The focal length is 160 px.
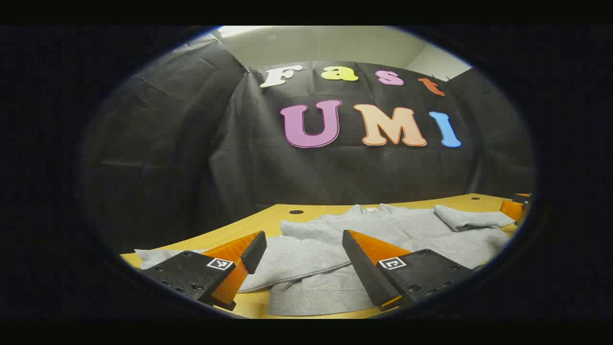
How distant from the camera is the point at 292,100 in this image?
2.580ft

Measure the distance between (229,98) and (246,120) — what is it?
0.246 meters

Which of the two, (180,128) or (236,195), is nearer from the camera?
(180,128)

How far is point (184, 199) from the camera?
571 mm

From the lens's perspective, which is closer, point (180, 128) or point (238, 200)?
point (180, 128)

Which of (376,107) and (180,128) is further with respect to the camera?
(376,107)

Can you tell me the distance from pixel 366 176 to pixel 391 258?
657 millimetres

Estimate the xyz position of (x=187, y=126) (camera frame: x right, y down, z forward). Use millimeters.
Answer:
(-592, -284, 548)

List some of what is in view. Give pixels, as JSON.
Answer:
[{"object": "grey garment", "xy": [335, 249]}]

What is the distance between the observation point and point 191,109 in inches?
21.30

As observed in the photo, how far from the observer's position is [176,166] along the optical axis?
520 millimetres

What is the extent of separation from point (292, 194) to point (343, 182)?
26.6cm

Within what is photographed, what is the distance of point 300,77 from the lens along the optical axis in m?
0.798

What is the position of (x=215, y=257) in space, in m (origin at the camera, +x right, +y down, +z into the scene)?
(-0.068, 0.068, 0.084)

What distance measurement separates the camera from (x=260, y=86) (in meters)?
0.807

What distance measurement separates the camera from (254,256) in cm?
11.1

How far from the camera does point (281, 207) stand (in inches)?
27.55

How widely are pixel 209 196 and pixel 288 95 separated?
820mm
